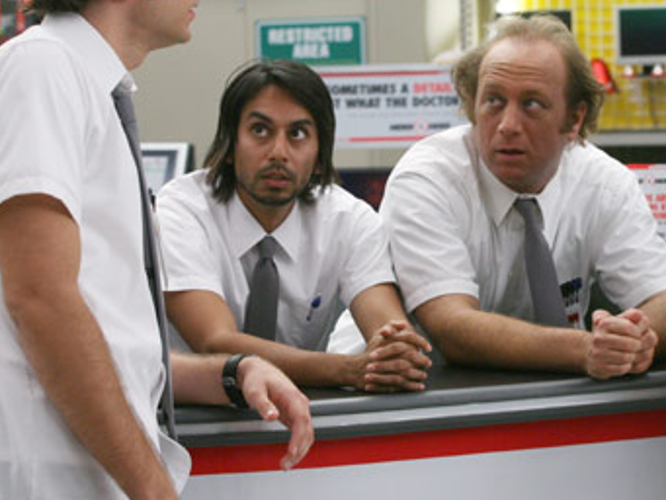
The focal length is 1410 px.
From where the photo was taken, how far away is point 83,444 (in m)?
1.65

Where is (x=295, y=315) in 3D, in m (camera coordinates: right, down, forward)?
(-0.07, 0.12, 2.65)

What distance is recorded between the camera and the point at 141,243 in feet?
5.70

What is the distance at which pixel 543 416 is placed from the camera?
2210mm

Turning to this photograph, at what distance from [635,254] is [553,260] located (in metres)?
0.16

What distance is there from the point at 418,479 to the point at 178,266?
56 cm

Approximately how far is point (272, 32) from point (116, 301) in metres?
6.39

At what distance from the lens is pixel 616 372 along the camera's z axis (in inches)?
88.1

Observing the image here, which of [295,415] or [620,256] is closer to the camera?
[295,415]

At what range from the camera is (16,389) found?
164 centimetres

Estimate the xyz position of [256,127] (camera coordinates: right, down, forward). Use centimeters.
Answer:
(-14, -22, 256)

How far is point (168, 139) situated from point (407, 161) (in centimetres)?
697

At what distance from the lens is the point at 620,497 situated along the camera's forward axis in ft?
7.53

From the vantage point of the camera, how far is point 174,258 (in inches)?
95.9

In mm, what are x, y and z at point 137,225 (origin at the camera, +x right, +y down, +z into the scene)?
(-235, -30, 1731)

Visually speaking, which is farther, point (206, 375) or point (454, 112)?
point (454, 112)

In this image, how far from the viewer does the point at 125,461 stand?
163 centimetres

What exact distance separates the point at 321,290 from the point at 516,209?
0.40 metres

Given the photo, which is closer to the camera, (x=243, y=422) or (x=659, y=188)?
(x=243, y=422)

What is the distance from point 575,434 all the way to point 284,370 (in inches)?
18.9

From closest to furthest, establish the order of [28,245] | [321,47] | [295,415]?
[28,245] < [295,415] < [321,47]

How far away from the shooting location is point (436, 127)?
5.20 m

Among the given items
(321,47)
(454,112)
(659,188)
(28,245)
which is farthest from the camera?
(321,47)
